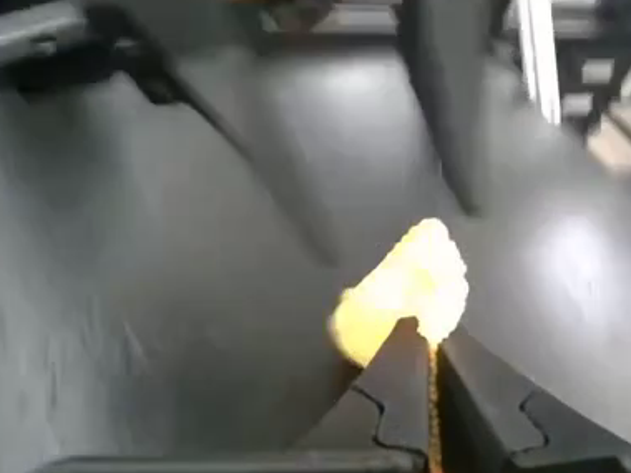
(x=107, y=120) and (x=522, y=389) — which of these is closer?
(x=522, y=389)

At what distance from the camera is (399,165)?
1.113 feet

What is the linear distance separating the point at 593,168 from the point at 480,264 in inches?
6.18

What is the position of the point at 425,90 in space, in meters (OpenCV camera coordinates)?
(0.028, -0.037, 0.136)

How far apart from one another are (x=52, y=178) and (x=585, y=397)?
28.1 cm

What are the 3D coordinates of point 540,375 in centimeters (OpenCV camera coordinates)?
(10.7, 6.7, 24.4)

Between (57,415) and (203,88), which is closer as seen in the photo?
(203,88)

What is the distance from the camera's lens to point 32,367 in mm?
214

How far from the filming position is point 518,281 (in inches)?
11.23

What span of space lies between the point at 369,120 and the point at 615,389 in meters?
0.23

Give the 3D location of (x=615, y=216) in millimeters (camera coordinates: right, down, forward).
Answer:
(201, -14, 340)

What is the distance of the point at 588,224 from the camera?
0.33m

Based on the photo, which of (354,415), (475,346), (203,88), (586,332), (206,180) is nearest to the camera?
(354,415)

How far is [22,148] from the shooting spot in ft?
0.97

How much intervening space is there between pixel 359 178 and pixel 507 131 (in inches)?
5.53

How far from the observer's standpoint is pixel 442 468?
8.9cm

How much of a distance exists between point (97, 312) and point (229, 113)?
13.6 cm

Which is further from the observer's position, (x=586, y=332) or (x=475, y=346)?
(x=586, y=332)

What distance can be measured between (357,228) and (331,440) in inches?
9.29

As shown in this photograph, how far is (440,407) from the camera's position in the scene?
87mm

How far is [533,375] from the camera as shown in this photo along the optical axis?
0.24 metres

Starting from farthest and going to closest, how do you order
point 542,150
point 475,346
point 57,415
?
point 542,150, point 57,415, point 475,346

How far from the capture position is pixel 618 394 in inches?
9.57
